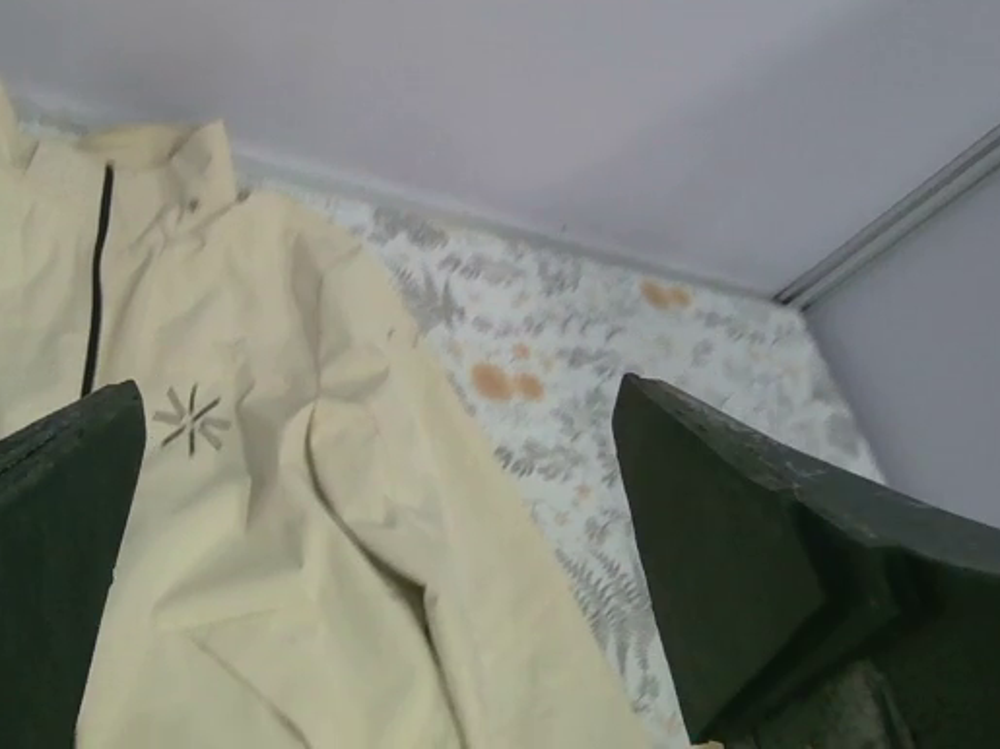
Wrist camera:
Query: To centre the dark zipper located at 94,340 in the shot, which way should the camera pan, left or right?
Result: Left.
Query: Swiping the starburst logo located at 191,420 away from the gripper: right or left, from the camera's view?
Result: Left.
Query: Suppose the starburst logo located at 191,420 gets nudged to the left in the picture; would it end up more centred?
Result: No.
